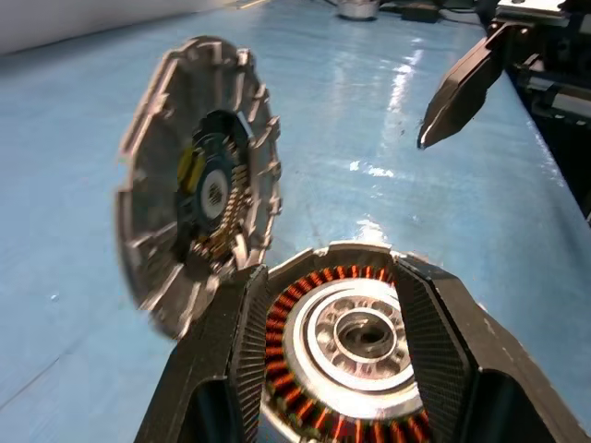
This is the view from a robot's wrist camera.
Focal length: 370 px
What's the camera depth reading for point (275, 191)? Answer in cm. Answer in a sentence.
The camera sees point (275, 191) at a depth of 15.8 centimeters.
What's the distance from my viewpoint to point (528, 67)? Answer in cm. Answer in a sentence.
The camera's distance to point (528, 67) comes out to 17.4 centimeters.
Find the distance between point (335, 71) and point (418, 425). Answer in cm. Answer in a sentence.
Taking depth into account, point (335, 71) and point (418, 425) are 44.6 centimeters apart.
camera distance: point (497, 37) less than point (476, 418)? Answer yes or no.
no
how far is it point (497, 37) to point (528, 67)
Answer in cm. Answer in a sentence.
Measured point to point, point (497, 37) and point (528, 67) are 2.4 centimeters apart.
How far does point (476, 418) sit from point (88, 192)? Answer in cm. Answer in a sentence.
Measured in 3D, the distance from point (88, 192) to point (476, 418) is 26.2 centimeters.
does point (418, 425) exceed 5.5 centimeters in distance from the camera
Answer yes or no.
yes
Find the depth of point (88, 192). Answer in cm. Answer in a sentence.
Point (88, 192) appears at a camera distance of 25.0 centimeters.
